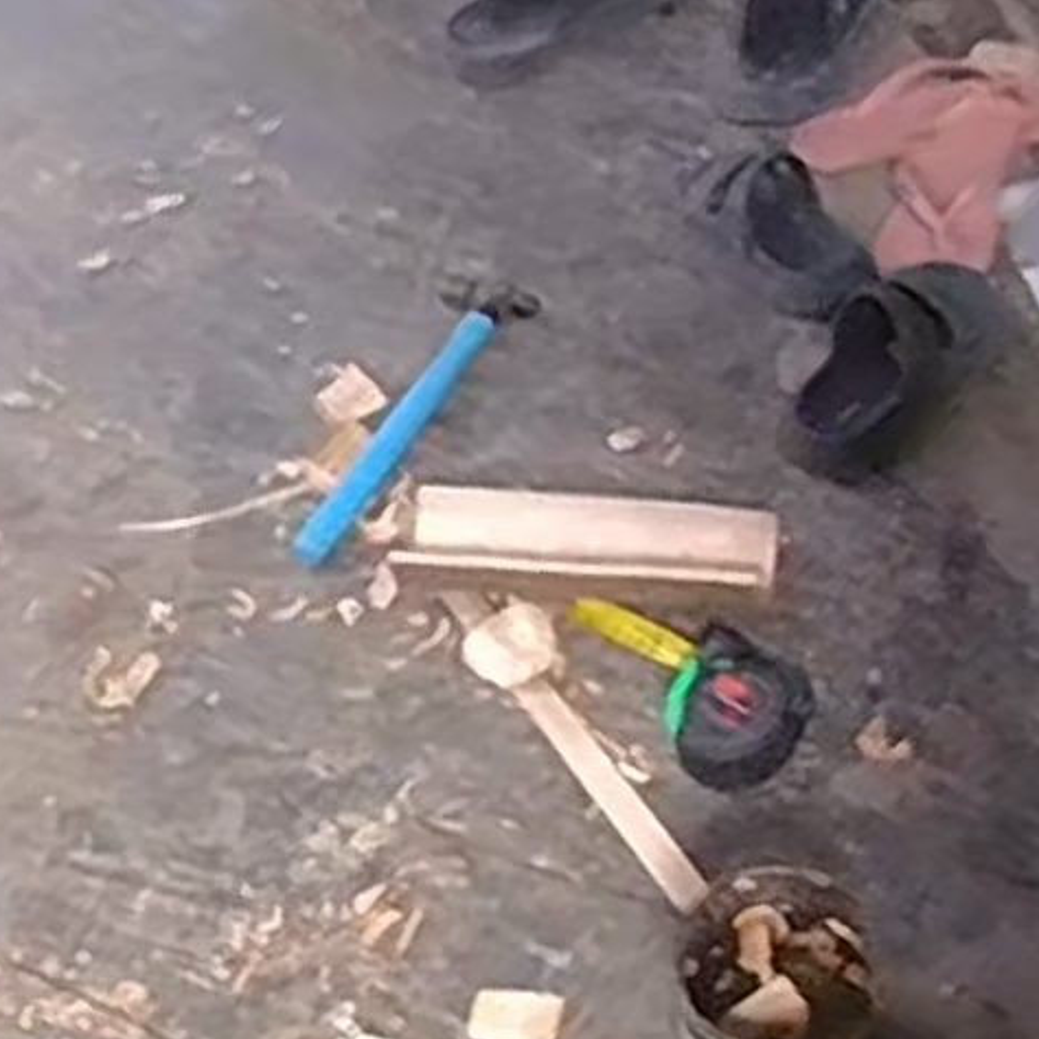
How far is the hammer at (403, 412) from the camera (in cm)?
120.8
